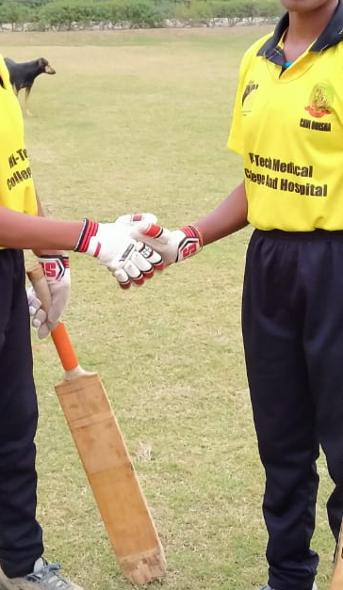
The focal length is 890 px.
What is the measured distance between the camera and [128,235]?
2453mm

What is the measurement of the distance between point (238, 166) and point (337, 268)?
21.7 feet

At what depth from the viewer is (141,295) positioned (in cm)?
543

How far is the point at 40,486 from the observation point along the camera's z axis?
3470mm

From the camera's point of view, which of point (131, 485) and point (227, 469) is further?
point (227, 469)

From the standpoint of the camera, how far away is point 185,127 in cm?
1063

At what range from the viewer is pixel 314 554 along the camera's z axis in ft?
8.91

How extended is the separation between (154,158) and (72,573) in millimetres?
6396

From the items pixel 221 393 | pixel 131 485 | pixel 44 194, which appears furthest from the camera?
pixel 44 194

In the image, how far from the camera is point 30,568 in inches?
111

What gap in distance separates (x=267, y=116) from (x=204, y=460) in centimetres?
179

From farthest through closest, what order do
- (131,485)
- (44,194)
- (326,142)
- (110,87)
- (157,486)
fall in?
1. (110,87)
2. (44,194)
3. (157,486)
4. (131,485)
5. (326,142)

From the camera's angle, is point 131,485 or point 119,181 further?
point 119,181

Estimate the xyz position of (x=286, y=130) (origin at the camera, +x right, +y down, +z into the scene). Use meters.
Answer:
(0.28, -0.40, 2.20)

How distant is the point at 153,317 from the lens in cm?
509

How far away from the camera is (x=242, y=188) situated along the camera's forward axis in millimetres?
2610

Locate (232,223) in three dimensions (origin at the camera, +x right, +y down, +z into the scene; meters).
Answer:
(0.18, -0.21, 2.67)

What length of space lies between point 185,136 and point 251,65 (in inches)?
304

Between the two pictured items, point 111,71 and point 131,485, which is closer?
point 131,485

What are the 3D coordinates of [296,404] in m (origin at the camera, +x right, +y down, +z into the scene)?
(0.35, 0.31, 2.49)

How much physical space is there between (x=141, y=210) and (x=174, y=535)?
4.23 meters

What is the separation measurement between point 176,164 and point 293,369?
21.0ft

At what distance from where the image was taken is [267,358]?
2471 mm
